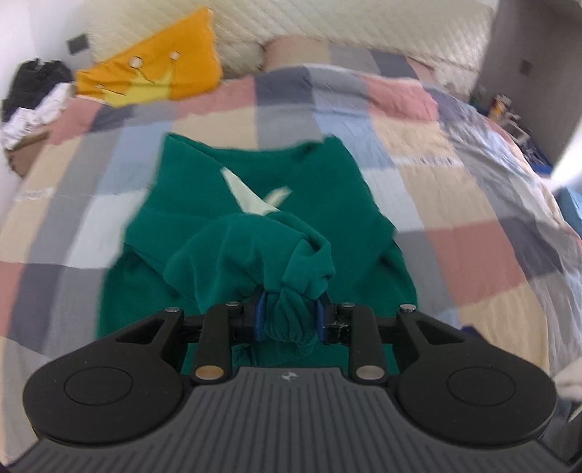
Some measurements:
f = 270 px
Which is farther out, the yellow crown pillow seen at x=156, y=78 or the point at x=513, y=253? the yellow crown pillow seen at x=156, y=78
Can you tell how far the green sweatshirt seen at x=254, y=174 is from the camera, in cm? about 50.1 cm
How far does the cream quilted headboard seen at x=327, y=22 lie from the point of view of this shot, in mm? about 815 mm
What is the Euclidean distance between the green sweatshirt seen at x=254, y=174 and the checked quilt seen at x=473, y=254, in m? about 0.471 m
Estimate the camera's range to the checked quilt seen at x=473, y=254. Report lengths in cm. about 47.2 cm
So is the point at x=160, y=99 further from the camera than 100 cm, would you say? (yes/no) no
